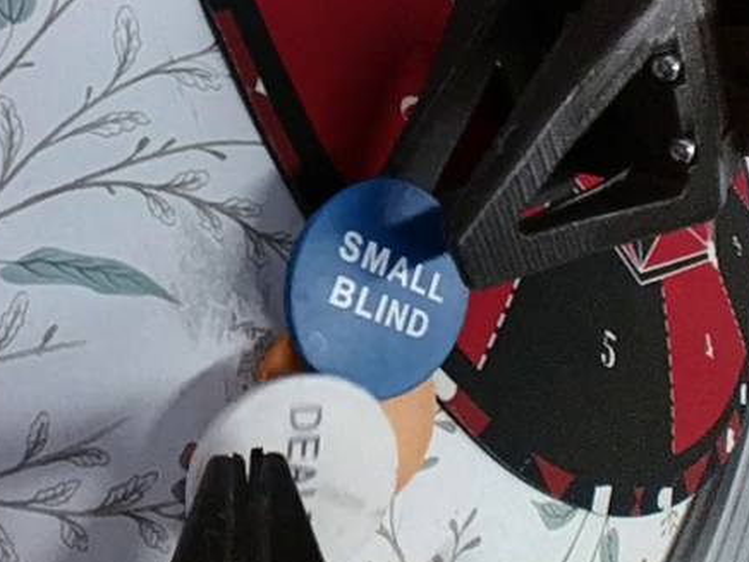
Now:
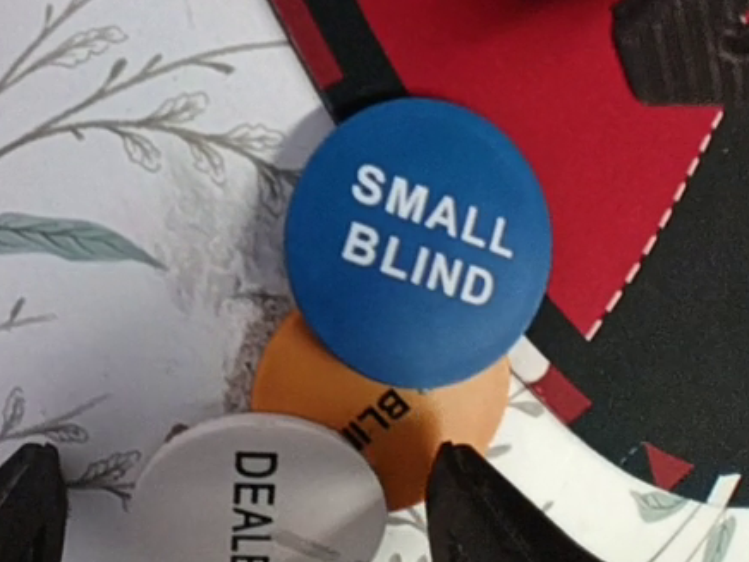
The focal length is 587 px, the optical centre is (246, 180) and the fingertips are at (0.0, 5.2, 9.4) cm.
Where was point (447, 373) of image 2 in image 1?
[396, 388]
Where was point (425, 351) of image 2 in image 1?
[382, 372]
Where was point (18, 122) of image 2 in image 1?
[59, 173]
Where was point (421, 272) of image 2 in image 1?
[382, 313]
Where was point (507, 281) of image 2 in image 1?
[437, 320]
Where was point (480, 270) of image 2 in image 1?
[420, 312]
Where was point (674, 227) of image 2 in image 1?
[524, 289]
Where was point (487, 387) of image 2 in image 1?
[422, 402]
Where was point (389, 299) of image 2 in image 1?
[359, 334]
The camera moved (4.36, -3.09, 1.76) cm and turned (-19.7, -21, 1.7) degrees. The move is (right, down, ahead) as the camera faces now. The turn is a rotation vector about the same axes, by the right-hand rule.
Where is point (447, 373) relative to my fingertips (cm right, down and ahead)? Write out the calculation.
In image 1: (396, 388)
Lens distortion: noticeable, but triangulation still works here
Without the rotation = (396, 388) rotated by (19.7, 21, -1.7) degrees = (648, 185)
Shift in x = 648 - 447 = 201 px
Pixels from centre = 648 - 246 = 402 px
Depth = (focal length * move right - pixels from centre * move ahead) / shift = (587 * 4.36 - 402 * 1.76) / 201 = (2559.32 - 707.52) / 201 = 1851.8 / 201 = 9.2 cm
Right of the camera ~ 3.4 cm
Down from the camera ~ 3.3 cm
Offset = (right, down, depth) - fingertips = (3.4, 3.3, 9.2) - (0.0, 5.2, 9.4) = (3.4, -1.9, -0.2) cm
Between the fingers? maybe
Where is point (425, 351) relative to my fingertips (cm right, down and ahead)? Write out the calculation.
In image 1: (382, 372)
Lens distortion: noticeable, but triangulation still works here
Without the rotation = (382, 372) rotated by (19.7, 21, -1.7) degrees = (632, 168)
Shift in x = 632 - 425 = 207 px
Pixels from centre = 632 - 246 = 386 px
Depth = (focal length * move right - pixels from centre * move ahead) / shift = (587 * 4.36 - 386 * 1.76) / 207 = (2559.32 - 679.36) / 207 = 1879.96 / 207 = 9.1 cm
Right of the camera ~ 2.9 cm
Down from the camera ~ 2.8 cm
Offset = (right, down, depth) - fingertips = (2.9, 2.8, 9.1) - (0.0, 5.2, 9.4) = (2.9, -2.4, -0.3) cm
Between the fingers? no
